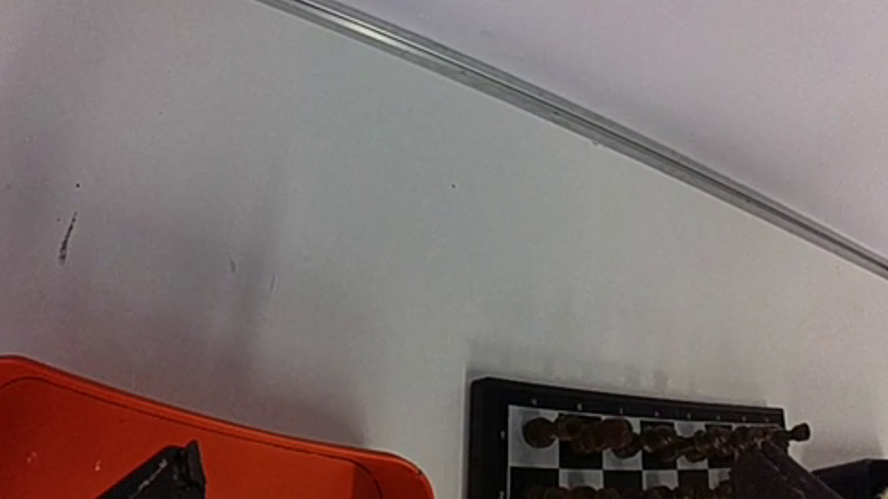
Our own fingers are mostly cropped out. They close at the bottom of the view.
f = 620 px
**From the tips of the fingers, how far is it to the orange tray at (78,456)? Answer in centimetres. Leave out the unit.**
20.5

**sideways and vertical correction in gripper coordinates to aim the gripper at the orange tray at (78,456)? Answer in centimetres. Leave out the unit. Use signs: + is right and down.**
-16.1, 10.5

